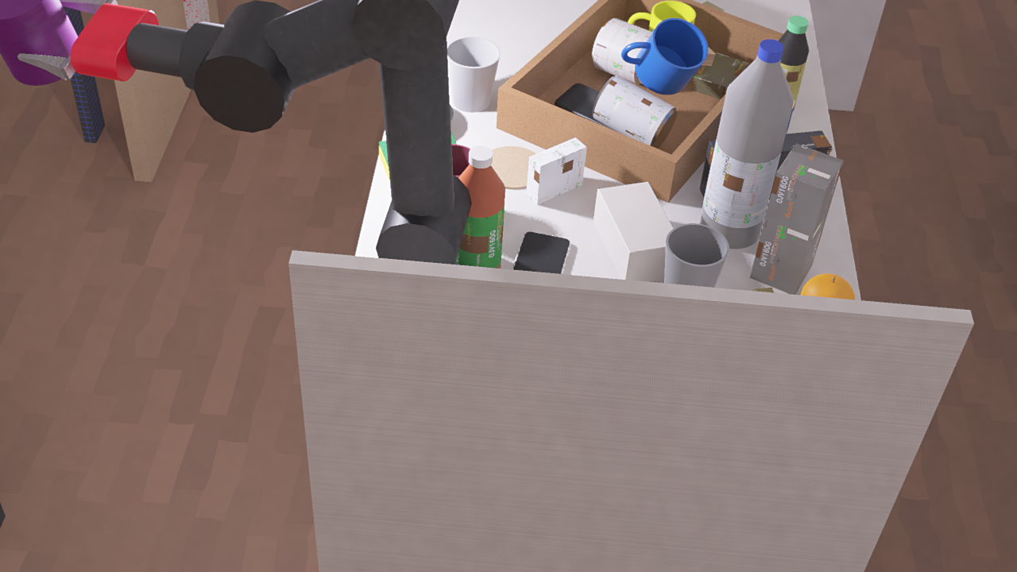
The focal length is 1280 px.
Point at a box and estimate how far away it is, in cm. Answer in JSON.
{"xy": [717, 75], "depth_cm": 205.0}
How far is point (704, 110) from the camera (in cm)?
202.6
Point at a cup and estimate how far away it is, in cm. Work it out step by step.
Location: (472, 72)
Opposite edges: (473, 36), (473, 112)
Span in the image = 112 − 36 = 76 px
Actual span ≈ 11.8 cm
Distance from the camera = focal length × actual span / span in the image = 1280 × 11.8 / 76 = 198.7 cm
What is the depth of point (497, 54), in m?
1.962
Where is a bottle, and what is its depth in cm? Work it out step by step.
Location: (748, 148)
Opposite edges: (718, 135), (780, 151)
Span in the image = √((780 − 718)² + (151 − 135)²) = 64 px
Actual span ≈ 8.4 cm
Distance from the camera = focal length × actual span / span in the image = 1280 × 8.4 / 64 = 168.0 cm
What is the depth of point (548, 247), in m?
1.774
